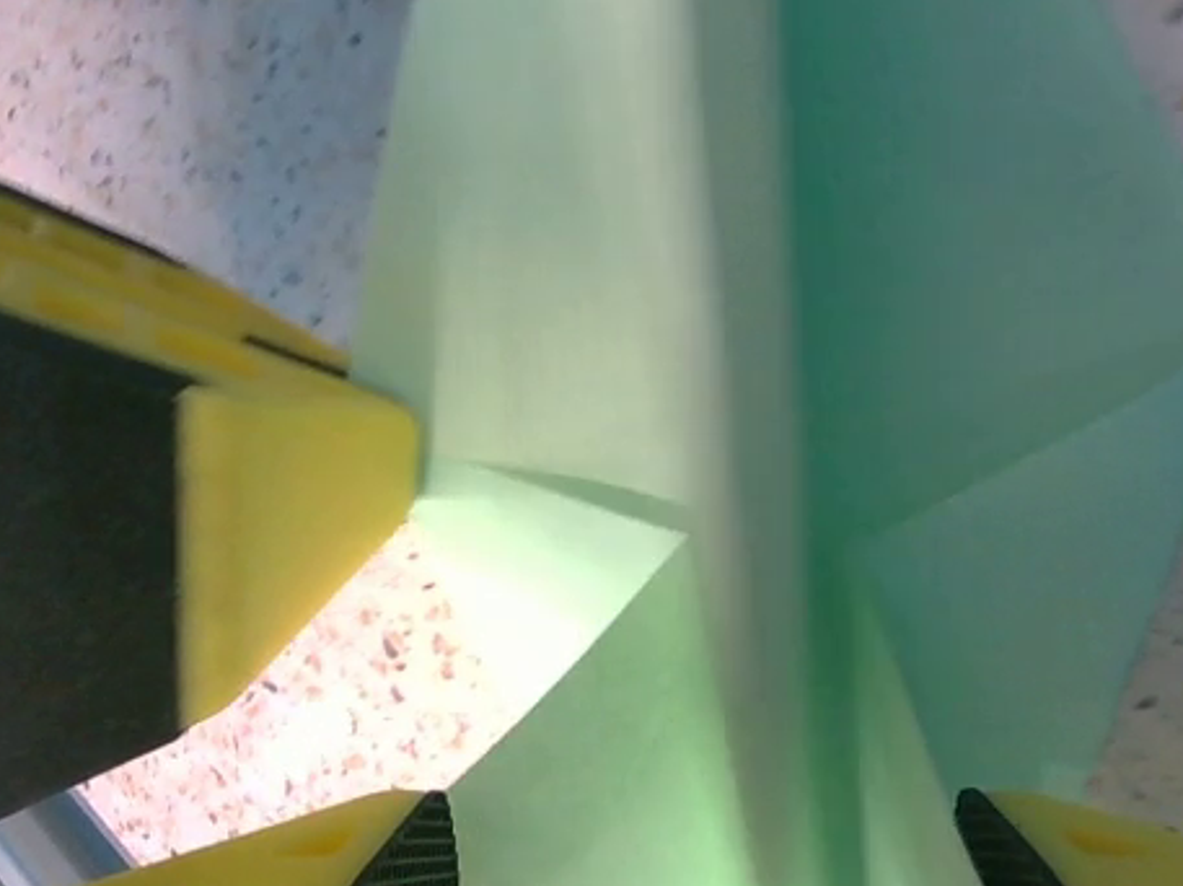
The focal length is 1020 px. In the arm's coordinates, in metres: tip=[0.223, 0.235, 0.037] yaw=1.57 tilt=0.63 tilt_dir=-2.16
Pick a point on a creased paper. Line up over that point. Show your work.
Creased paper: at (891, 351)
Spot straight below the gripper: (829, 734)
Gap right in the picture ≈ 0.007 m
Gap up in the picture ≈ 0.044 m
Picture right, in the arm's axes = (cos(yaw), sin(yaw)) = (cos(1.57), sin(1.57)) = (0.001, 1.000)
Picture up, in the arm's axes = (-sin(yaw), cos(yaw)) = (-1.000, 0.001)
Move = gap right * picture right + gap up * picture up = 0.007 * (0.001, 1.000) + 0.044 * (-1.000, 0.001) = (-0.044, 0.007) m
Target = tip + move = (0.223, 0.235) + (-0.044, 0.007) = (0.179, 0.242) m
Length of the move = sqrt((-0.044)^2 + 0.007^2) = 0.045 m
Lined up to begin with (within 0.02 m)? 0.045 >= 0.02, so no
